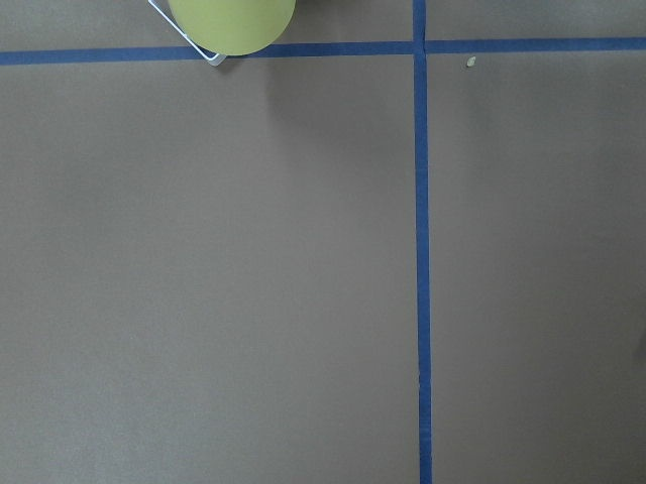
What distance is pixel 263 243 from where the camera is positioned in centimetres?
36.9

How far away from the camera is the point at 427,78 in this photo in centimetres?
36.2

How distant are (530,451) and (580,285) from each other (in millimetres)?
141

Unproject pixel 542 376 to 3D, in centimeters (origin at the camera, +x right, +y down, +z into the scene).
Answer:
(17.7, 10.7, 37.9)

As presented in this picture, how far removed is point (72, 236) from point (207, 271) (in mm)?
109

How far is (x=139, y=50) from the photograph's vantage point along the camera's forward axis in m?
0.36

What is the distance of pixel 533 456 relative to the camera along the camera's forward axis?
0.38 meters

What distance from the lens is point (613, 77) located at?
0.36 m

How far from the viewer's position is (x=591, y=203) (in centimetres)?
37.0

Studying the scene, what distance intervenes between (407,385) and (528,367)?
99 mm

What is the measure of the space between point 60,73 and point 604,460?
53.2cm

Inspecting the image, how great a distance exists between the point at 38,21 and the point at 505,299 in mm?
421

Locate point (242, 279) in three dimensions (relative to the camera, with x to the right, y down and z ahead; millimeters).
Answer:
(-64, 28, 370)

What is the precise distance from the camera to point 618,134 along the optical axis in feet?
1.20

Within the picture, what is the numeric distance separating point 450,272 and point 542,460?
0.17 metres

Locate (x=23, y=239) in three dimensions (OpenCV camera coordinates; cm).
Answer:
(-23.4, -0.4, 36.6)

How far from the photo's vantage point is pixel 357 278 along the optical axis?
0.37 meters

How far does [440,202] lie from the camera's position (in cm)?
36.8
